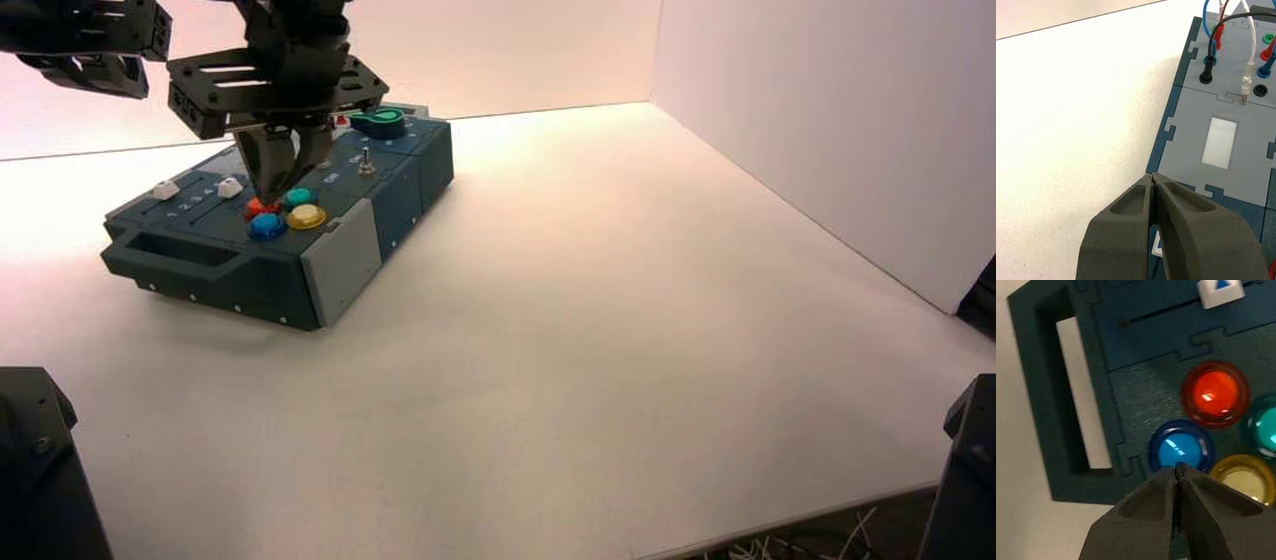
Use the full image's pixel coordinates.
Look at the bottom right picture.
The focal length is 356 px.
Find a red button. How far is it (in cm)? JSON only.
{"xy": [1216, 393], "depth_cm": 16.2}
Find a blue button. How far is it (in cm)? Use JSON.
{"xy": [1179, 448], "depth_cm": 16.5}
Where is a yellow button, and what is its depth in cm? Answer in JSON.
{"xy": [1245, 479], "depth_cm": 16.0}
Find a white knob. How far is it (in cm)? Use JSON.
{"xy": [1221, 287], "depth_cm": 15.9}
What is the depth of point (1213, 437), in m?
0.171
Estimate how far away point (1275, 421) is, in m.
0.157
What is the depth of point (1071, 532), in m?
0.272
